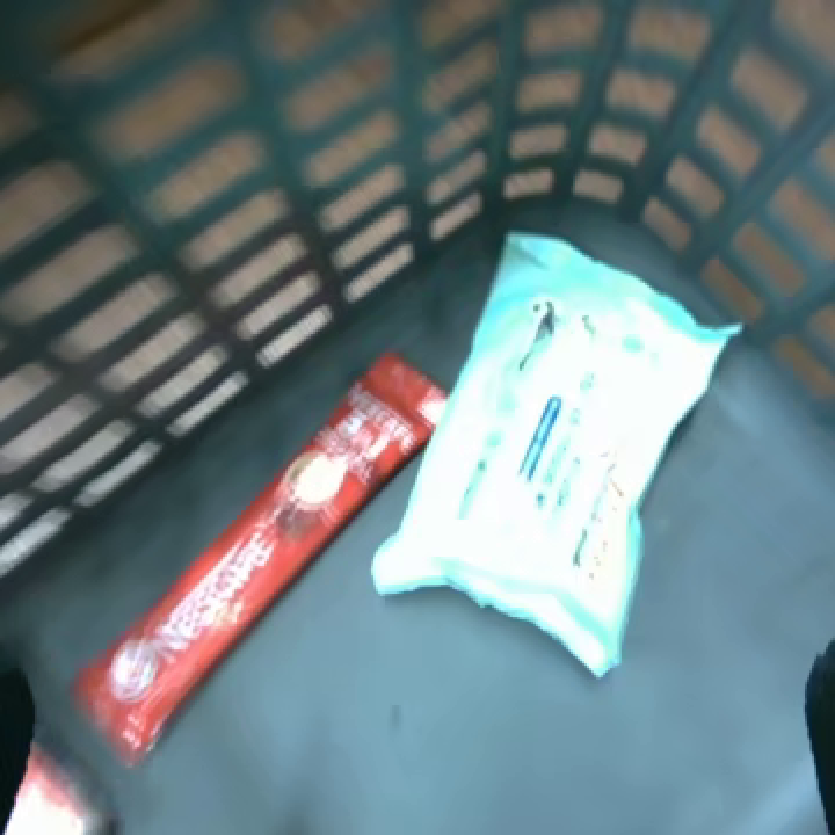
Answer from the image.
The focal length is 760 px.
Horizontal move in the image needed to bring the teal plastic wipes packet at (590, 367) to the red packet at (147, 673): left.
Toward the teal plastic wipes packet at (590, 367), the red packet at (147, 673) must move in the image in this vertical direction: up.
